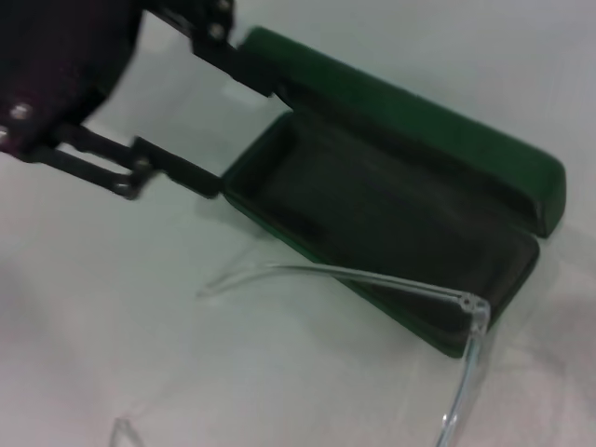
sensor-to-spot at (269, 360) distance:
29.1 centimetres
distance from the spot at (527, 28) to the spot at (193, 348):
28.4 centimetres
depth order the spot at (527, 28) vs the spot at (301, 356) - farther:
The spot at (527, 28)
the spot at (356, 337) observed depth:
28.7 centimetres
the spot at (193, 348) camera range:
30.4 centimetres
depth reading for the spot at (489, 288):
27.1 centimetres
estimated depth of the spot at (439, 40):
37.3 centimetres
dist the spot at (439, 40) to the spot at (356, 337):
20.8 centimetres
